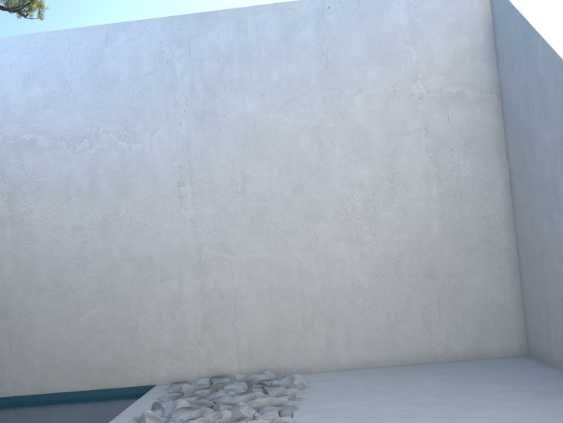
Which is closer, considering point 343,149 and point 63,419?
point 63,419

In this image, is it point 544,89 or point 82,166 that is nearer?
point 544,89

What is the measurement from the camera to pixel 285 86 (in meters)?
5.09

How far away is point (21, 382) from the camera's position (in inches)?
197

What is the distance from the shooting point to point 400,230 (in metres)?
4.97

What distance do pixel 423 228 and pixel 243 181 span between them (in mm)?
1355

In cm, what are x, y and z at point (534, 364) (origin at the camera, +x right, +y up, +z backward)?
(166, -100, -447)

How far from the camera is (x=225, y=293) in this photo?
4989 millimetres

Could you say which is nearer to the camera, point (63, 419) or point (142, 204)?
point (63, 419)

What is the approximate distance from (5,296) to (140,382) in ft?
4.02

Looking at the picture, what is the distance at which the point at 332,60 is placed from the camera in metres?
5.09

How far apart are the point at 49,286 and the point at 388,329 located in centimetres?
256

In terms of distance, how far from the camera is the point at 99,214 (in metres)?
5.08

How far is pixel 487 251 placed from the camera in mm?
4934

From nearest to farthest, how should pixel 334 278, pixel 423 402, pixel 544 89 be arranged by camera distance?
pixel 423 402, pixel 544 89, pixel 334 278

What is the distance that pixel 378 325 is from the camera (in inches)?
194

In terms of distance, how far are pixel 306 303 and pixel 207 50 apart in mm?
2031

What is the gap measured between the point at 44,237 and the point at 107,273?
56cm

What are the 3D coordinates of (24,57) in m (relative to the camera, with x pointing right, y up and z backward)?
(-1.97, 1.19, -5.20)

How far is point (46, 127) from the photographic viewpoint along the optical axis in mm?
5145

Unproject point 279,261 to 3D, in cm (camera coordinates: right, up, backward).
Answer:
(-1, -37, -499)

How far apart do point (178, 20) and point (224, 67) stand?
51 cm

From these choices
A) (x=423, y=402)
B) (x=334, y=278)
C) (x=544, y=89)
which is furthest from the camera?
(x=334, y=278)
